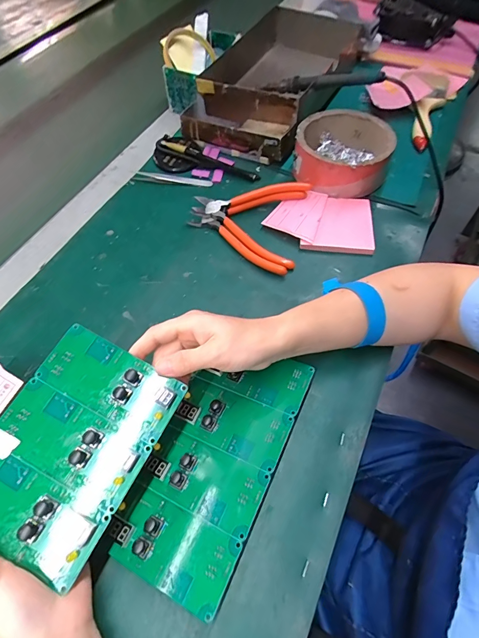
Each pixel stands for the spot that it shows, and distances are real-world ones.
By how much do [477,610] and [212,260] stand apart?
361 millimetres

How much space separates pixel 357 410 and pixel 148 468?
18.9cm

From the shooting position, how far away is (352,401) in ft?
1.08

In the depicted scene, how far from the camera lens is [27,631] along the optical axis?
0.20 metres

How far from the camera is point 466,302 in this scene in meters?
0.30

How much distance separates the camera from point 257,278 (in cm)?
40.4

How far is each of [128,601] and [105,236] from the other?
1.206 feet

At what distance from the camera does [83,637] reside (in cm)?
21.7

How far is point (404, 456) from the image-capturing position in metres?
0.46

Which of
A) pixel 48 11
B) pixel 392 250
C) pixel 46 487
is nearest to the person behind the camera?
pixel 46 487

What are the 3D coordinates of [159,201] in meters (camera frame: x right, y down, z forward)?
(-0.107, -0.157, 0.475)

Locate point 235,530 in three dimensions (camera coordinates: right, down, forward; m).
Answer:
(-0.003, 0.154, 0.259)

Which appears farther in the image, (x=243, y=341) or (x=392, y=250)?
(x=392, y=250)

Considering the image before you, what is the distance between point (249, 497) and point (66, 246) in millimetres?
350

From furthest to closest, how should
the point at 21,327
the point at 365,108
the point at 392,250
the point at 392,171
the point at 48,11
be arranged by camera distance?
the point at 48,11
the point at 365,108
the point at 392,171
the point at 392,250
the point at 21,327

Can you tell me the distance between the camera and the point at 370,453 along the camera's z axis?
1.541 ft

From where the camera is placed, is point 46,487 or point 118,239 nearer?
point 46,487

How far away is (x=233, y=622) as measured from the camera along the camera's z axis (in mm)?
246

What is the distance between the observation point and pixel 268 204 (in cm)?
46.1

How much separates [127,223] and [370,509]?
44.5cm

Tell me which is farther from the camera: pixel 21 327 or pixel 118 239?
pixel 118 239

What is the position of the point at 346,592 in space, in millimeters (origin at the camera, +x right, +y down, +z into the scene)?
(110, 283, 367)

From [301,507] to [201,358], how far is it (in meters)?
0.14
